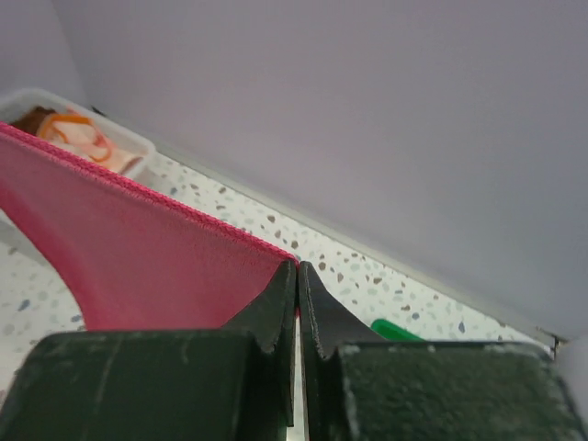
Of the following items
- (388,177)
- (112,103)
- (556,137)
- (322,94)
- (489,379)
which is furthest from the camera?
(112,103)

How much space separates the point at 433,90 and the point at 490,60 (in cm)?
7.6

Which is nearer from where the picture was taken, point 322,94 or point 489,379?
point 489,379

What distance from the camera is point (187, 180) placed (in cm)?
79.2

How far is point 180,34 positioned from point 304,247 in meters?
0.445

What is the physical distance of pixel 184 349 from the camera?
0.108ft

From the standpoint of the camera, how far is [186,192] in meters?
0.772

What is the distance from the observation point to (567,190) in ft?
1.638

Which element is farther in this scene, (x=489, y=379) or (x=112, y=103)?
(x=112, y=103)

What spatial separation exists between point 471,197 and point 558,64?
219mm

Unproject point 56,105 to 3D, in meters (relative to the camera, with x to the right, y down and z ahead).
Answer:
(-0.504, -0.249, 0.735)

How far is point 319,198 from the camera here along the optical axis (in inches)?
29.34

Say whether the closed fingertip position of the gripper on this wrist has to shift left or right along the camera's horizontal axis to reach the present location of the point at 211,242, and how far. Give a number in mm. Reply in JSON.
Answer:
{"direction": "left", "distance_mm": 36}

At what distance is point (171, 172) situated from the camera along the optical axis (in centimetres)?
80.1

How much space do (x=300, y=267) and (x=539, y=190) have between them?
520 millimetres

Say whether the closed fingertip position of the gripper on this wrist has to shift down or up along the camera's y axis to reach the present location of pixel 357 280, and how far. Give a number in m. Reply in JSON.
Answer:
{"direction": "down", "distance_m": 0.088}

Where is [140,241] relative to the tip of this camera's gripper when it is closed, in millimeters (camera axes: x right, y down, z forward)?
(-71, -11, 12)

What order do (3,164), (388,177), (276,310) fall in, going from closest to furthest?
1. (276,310)
2. (3,164)
3. (388,177)

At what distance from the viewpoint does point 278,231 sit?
0.747 meters

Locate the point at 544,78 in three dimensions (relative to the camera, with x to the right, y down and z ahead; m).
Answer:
(0.287, -0.174, 0.421)

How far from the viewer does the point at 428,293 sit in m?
0.707

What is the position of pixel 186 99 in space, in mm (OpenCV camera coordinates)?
(-230, -253, 719)

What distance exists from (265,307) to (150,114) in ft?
2.714

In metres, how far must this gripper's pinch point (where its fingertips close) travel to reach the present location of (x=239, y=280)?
0.025

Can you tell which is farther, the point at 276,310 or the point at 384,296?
the point at 384,296

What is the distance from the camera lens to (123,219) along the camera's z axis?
6.34 inches

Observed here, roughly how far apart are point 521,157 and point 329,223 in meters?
0.380
